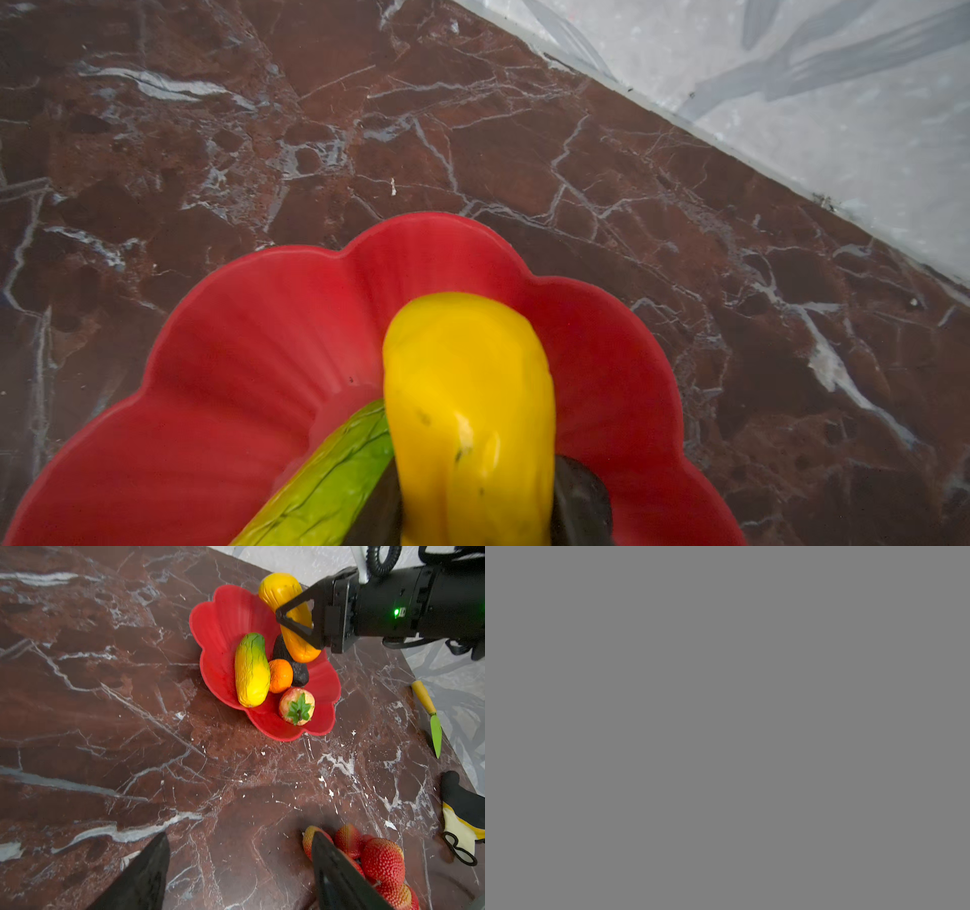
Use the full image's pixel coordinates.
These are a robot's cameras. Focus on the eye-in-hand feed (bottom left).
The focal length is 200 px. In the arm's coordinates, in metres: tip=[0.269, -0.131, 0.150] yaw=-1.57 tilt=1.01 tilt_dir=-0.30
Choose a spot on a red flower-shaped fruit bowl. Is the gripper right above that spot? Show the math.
Red flower-shaped fruit bowl: pixel (224, 625)
Spot straight below the gripper: (179, 842)
Error right in the picture ≈ 0.026 m
Error up in the picture ≈ 0.278 m
Picture right, in the arm's axes = (cos(yaw), sin(yaw)) = (cos(-1.57), sin(-1.57)) = (0.001, -1.000)
Picture up, in the arm's axes = (-sin(yaw), cos(yaw)) = (1.000, 0.001)
Move = error right × picture right + error up × picture up = 0.026 × (0.001, -1.000) + 0.278 × (1.000, 0.001) = (0.278, -0.026) m
New position = tip + move = (0.269, -0.131) + (0.278, -0.026) = (0.547, -0.157) m
Distance to move = √(0.278² + (-0.026)²) = 0.279 m
Lined up (within 0.02 m)? 0.279 ≥ 0.02, so no
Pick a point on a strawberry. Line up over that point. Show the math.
Strawberry: pixel (296, 701)
Spot straight below the gripper: (179, 842)
Error right in the picture ≈ 0.126 m
Error up in the picture ≈ 0.158 m
Picture right, in the arm's axes = (cos(yaw), sin(yaw)) = (cos(-1.57), sin(-1.57)) = (0.001, -1.000)
Picture up, in the arm's axes = (-sin(yaw), cos(yaw)) = (1.000, 0.001)
Move = error right × picture right + error up × picture up = 0.126 × (0.001, -1.000) + 0.158 × (1.000, 0.001) = (0.158, -0.126) m
New position = tip + move = (0.269, -0.131) + (0.158, -0.126) = (0.427, -0.257) m
Distance to move = √(0.158² + (-0.126)²) = 0.202 m
Lined up before moving (within 0.02 m)? 0.202 ≥ 0.02, so no
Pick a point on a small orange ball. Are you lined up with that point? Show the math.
Small orange ball: pixel (280, 676)
Spot straight below the gripper: (179, 842)
Error right in the picture ≈ 0.111 m
Error up in the picture ≈ 0.203 m
Picture right, in the arm's axes = (cos(yaw), sin(yaw)) = (cos(-1.57), sin(-1.57)) = (0.001, -1.000)
Picture up, in the arm's axes = (-sin(yaw), cos(yaw)) = (1.000, 0.001)
Move = error right × picture right + error up × picture up = 0.111 × (0.001, -1.000) + 0.203 × (1.000, 0.001) = (0.203, -0.111) m
New position = tip + move = (0.269, -0.131) + (0.203, -0.111) = (0.472, -0.242) m
Distance to move = √(0.203² + (-0.111)²) = 0.231 m
Lined up (within 0.02 m)? 0.231 ≥ 0.02, so no
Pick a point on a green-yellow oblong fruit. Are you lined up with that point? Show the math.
Green-yellow oblong fruit: pixel (251, 672)
Spot straight below the gripper: (179, 842)
Error right in the picture ≈ 0.062 m
Error up in the picture ≈ 0.191 m
Picture right, in the arm's axes = (cos(yaw), sin(yaw)) = (cos(-1.57), sin(-1.57)) = (0.001, -1.000)
Picture up, in the arm's axes = (-sin(yaw), cos(yaw)) = (1.000, 0.001)
Move = error right × picture right + error up × picture up = 0.062 × (0.001, -1.000) + 0.191 × (1.000, 0.001) = (0.191, -0.062) m
New position = tip + move = (0.269, -0.131) + (0.191, -0.062) = (0.460, -0.193) m
Distance to move = √(0.191² + (-0.062)²) = 0.201 m
Lined up (within 0.02 m)? 0.201 ≥ 0.02, so no
